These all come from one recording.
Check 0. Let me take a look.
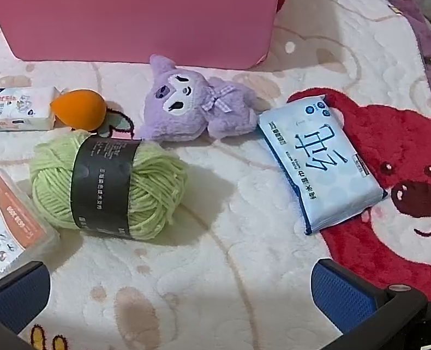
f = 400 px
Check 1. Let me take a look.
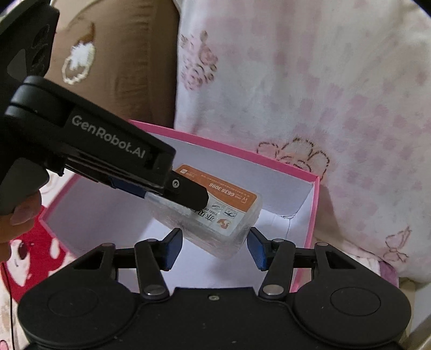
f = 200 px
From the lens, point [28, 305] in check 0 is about 10.9 centimetres away.
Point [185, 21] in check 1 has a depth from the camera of 18.7 centimetres.
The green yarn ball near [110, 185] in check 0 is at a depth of 27.4 centimetres.
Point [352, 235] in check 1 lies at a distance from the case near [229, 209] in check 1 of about 22.2 centimetres.
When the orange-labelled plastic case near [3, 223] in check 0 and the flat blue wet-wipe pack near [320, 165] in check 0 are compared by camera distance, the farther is the flat blue wet-wipe pack.
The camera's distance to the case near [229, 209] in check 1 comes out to 13.8 centimetres.
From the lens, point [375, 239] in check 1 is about 21.0 centimetres away.
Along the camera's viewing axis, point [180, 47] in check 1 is 21.8 centimetres out.
